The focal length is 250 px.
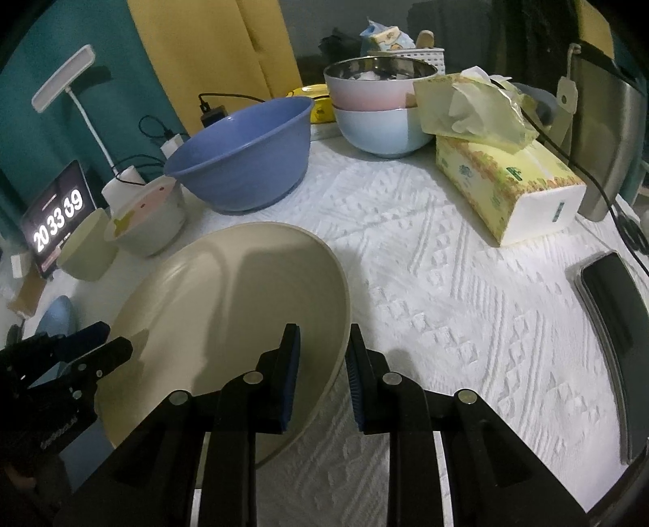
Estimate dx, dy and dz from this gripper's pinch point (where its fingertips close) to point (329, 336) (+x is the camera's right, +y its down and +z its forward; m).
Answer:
(0.003, 0.002, 0.000)

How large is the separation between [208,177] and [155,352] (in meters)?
0.145

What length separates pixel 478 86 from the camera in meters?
0.116

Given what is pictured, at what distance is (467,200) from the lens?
0.184m

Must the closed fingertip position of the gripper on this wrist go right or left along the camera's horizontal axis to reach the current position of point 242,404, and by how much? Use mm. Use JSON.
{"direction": "left", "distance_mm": 24}

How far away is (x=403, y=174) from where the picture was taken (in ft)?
0.750

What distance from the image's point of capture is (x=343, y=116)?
219 millimetres

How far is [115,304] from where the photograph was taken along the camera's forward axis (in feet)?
0.712

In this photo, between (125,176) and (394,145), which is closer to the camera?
(394,145)

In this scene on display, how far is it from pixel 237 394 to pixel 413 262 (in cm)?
13.7

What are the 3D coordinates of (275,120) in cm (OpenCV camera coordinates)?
(-5.6, -17.2, 26.1)

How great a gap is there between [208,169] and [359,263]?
0.438 feet

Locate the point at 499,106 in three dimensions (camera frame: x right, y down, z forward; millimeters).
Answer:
(123, -110, 114)

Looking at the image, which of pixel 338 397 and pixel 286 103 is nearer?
pixel 338 397

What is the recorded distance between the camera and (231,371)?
0.460 feet

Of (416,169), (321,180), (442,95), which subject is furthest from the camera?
(321,180)

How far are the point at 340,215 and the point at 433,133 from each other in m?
0.110

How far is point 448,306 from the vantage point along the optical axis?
0.135 meters

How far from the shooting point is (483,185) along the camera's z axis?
14.5 centimetres

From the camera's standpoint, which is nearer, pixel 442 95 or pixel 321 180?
pixel 442 95

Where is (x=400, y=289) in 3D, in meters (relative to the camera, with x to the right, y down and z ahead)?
(0.050, 0.016, 0.152)

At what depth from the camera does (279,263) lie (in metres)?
0.176

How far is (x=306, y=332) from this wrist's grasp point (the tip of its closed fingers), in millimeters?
15

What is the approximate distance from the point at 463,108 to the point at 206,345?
0.254 meters

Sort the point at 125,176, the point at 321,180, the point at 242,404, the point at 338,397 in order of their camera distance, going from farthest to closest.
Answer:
the point at 125,176, the point at 321,180, the point at 338,397, the point at 242,404

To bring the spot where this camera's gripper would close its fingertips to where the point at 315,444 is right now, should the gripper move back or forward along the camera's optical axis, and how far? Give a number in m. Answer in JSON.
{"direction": "back", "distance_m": 0.024}

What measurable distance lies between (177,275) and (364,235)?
16.1 centimetres
